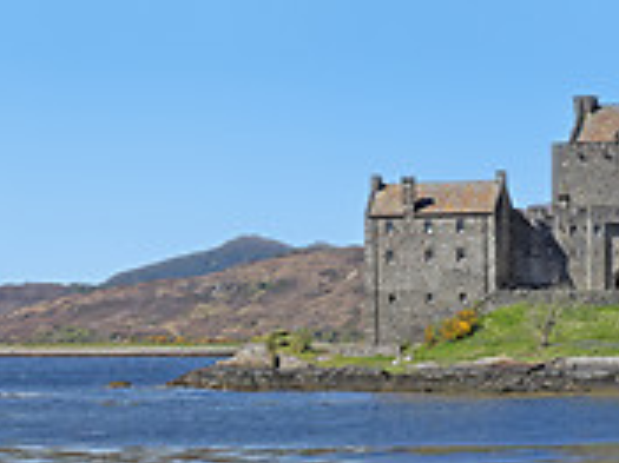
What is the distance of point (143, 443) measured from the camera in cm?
7191

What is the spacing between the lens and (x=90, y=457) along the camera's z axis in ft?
213

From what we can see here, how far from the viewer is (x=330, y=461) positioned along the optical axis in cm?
6272

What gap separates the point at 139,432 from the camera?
7876 centimetres

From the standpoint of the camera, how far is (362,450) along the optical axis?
221ft

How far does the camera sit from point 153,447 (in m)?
69.8
